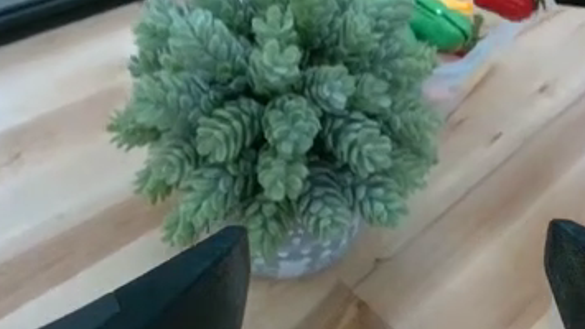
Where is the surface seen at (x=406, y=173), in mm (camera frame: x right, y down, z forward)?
(46, 4, 210)

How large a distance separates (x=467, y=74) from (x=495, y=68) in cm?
12.9

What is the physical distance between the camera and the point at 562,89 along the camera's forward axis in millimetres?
392

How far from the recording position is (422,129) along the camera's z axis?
0.215 metres

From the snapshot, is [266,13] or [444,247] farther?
[444,247]

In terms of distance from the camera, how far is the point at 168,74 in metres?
0.199

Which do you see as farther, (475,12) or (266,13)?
(475,12)

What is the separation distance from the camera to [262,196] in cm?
20.7

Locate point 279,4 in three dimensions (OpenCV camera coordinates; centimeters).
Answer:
(-0.5, -6.6, 22.0)

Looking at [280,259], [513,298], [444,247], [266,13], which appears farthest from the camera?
[444,247]

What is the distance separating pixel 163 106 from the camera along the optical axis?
193 mm

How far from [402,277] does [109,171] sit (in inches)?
7.30

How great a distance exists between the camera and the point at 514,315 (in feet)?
0.863

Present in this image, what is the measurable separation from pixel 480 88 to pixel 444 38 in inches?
2.22

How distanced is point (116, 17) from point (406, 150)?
1.076ft

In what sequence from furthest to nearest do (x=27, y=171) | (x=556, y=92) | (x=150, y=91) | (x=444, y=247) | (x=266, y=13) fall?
1. (x=556, y=92)
2. (x=27, y=171)
3. (x=444, y=247)
4. (x=266, y=13)
5. (x=150, y=91)

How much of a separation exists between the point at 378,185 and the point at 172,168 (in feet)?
0.254

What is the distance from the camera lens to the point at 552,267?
10.0cm

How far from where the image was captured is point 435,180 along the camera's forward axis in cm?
32.9

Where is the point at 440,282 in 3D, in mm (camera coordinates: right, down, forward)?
(79, 62, 277)

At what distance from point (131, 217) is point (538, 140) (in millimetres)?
266

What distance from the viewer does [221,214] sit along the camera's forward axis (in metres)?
0.206

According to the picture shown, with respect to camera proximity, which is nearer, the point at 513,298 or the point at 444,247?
the point at 513,298
